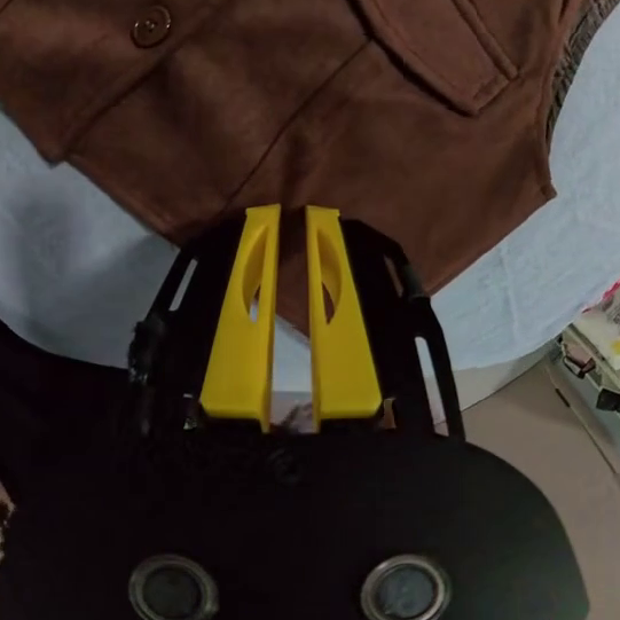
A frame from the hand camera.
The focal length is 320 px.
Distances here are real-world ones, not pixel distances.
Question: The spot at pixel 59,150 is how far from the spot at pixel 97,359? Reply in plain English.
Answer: roughly 18.0 cm

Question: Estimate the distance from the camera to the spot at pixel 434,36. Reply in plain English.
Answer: I'd say 10.9 cm.

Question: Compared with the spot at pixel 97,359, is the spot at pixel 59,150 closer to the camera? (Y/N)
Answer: Y

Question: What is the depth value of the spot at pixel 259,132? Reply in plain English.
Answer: That's 13.3 cm.

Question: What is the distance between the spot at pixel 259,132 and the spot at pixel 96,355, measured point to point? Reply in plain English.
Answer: They're about 22.7 cm apart.

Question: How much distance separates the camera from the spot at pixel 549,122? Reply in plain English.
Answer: 14.0 cm.

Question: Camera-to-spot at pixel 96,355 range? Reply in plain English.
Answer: Roughly 23.8 cm from the viewpoint.

